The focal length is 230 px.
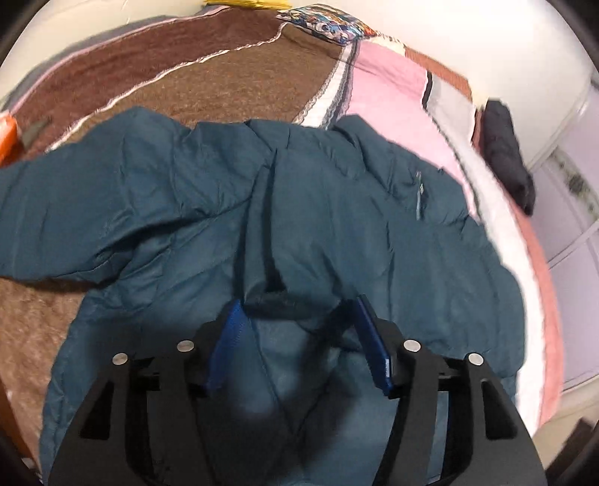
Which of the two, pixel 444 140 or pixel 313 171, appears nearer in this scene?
pixel 313 171

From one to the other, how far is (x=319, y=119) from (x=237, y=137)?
190mm

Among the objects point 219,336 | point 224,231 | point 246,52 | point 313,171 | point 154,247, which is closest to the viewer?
point 219,336

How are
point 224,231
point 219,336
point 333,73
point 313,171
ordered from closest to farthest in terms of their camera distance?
point 219,336 → point 224,231 → point 313,171 → point 333,73

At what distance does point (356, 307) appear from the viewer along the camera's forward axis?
4.32 inches

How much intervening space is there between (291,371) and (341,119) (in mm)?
288

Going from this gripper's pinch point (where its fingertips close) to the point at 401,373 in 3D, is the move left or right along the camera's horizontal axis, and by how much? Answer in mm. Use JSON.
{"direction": "right", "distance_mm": 35}

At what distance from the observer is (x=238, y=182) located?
16.0 centimetres

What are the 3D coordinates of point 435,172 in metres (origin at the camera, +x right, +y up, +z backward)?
(0.211, 0.112, -0.298)

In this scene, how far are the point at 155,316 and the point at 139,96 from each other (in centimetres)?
32.5

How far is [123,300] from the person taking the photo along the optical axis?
10.2cm

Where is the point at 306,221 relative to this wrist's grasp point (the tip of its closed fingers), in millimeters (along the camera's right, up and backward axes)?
(5, 50, -9)

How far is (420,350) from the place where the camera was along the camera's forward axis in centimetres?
6.8

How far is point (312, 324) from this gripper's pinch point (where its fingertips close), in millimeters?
14

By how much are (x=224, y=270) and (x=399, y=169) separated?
232 mm

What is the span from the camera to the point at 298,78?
0.397 m

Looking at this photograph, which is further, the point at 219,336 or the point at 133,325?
the point at 133,325

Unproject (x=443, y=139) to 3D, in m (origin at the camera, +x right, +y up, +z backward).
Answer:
(0.434, 0.317, -0.538)

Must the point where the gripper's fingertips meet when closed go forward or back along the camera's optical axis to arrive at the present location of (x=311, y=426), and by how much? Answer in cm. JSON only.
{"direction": "back", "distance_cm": 3.0}

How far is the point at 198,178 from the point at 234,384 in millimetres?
131

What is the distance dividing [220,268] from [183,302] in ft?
0.098

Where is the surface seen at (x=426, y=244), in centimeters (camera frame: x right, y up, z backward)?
(12.3, 0.1, -19.9)

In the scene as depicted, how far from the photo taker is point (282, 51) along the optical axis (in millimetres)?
534

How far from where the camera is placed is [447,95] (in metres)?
0.753

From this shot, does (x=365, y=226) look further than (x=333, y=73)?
No

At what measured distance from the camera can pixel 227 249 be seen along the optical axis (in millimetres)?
137

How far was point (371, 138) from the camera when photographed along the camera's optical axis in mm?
260
